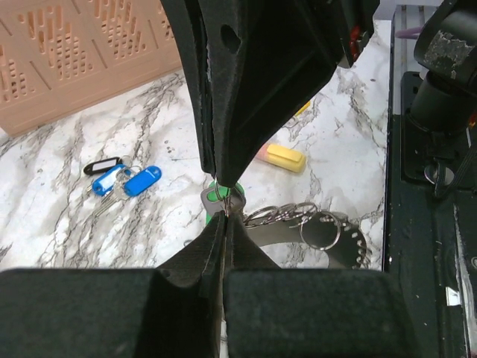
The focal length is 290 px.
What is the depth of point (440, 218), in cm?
29.2
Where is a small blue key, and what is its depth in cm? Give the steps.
Position in the image: (151, 174)
Edge pixels: (126, 193), (159, 168)
Size in pixels = √((159 − 126)² + (193 − 168)²) = 41 px
Actual size ≈ 4.7 cm
Distance from the camera = focal length × actual size / size in pixels = 290 × 4.7 / 41 = 33.2 cm
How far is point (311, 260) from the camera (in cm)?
27.9
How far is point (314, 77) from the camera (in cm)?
14.0
